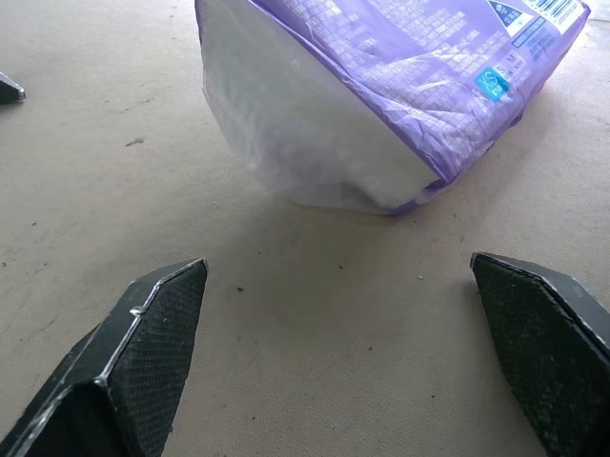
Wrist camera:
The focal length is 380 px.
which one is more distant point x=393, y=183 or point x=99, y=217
point x=99, y=217
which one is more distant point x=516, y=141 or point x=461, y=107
point x=516, y=141
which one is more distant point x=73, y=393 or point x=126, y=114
point x=126, y=114
